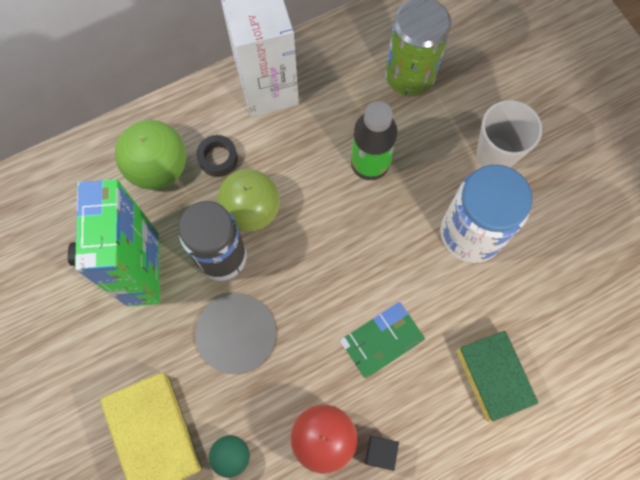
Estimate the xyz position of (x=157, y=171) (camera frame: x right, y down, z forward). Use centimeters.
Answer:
(-18.9, -8.0, 78.4)

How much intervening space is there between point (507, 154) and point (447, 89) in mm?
156

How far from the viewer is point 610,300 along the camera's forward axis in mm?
801

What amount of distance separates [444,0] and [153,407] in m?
0.648

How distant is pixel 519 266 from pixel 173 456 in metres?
0.455

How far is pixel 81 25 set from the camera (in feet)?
3.416

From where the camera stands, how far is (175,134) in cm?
80.1

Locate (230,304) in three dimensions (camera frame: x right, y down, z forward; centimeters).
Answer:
(-10.6, 7.6, 79.7)

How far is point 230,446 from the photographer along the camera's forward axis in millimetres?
714

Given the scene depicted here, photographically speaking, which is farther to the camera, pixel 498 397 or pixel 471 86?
pixel 471 86

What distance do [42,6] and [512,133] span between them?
683 millimetres

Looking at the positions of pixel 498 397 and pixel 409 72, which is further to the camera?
pixel 409 72

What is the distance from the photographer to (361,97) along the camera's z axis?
34.65 inches

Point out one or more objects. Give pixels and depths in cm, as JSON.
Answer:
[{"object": "can", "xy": [417, 46], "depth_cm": 76.7}, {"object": "jar", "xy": [212, 240], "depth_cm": 69.5}]

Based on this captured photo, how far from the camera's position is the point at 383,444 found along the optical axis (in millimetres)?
725

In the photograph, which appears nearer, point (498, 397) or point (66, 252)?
point (498, 397)

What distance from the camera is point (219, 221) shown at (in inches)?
27.59

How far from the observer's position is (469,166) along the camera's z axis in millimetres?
852
